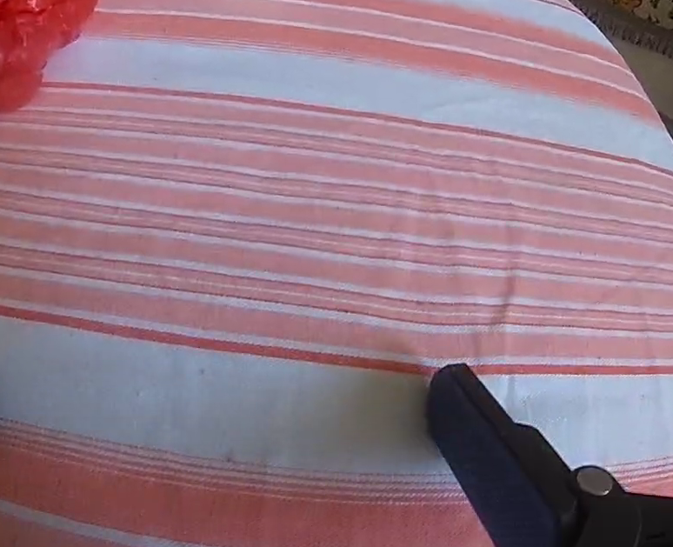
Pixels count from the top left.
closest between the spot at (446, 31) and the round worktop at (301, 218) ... round worktop at (301, 218)
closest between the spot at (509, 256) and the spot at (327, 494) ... spot at (327, 494)
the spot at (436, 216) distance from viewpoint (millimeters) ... 157
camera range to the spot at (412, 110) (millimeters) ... 179
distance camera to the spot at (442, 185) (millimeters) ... 163
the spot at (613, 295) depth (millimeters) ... 157
